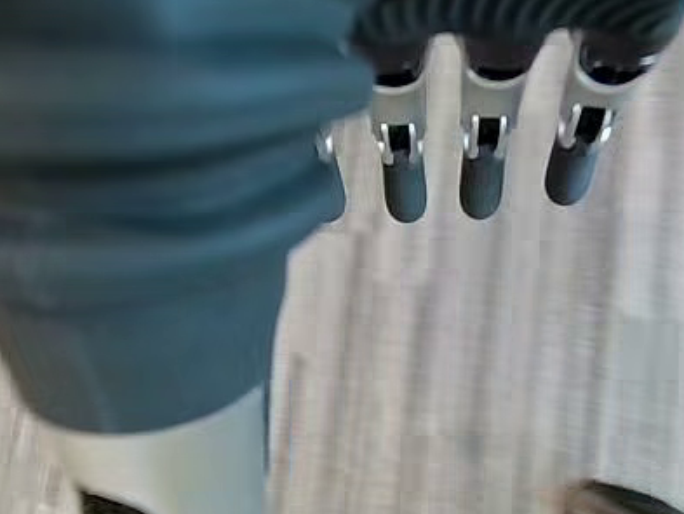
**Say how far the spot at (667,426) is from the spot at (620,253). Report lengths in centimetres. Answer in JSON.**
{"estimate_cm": 18.8}

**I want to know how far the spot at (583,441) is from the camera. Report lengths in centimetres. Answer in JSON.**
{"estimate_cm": 55.7}

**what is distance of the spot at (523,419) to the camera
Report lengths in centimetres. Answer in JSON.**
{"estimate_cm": 58.4}

